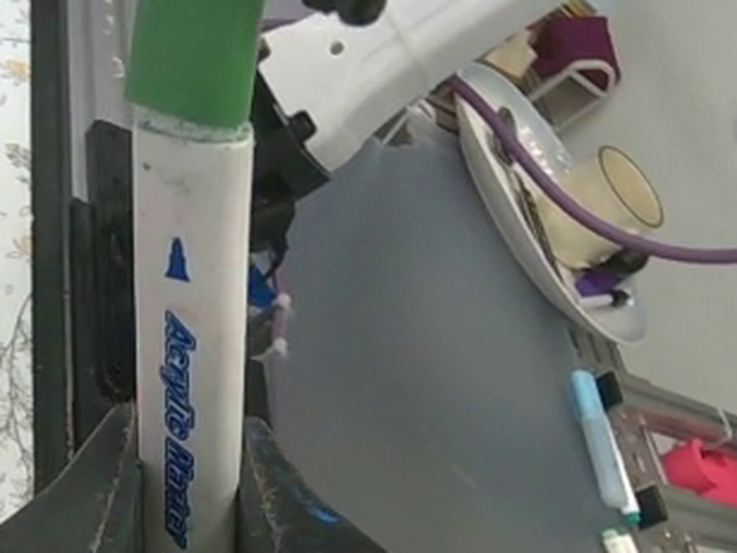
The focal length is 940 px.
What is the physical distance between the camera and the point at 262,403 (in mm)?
560

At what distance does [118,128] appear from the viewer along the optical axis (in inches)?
23.35

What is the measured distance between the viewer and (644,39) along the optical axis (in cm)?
281.3

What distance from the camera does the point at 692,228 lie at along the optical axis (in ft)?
8.23

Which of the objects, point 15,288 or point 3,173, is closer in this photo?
point 15,288

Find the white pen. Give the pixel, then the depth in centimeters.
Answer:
(175, 379), 11.1 centimeters

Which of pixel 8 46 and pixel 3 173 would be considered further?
pixel 8 46

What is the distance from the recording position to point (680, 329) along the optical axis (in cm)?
245.4

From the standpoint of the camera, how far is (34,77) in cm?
57.6

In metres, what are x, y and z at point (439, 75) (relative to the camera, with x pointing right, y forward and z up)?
(0.032, 0.462, 0.095)

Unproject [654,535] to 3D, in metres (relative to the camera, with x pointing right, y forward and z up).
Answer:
(0.223, 0.784, -0.206)

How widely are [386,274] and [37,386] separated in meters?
0.34

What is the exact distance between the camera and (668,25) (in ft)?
9.08

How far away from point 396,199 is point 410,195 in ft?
0.09

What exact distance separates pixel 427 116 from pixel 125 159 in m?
0.42

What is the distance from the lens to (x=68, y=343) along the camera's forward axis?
0.48 meters

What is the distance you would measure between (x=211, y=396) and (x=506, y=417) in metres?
0.65

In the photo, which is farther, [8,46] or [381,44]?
[8,46]
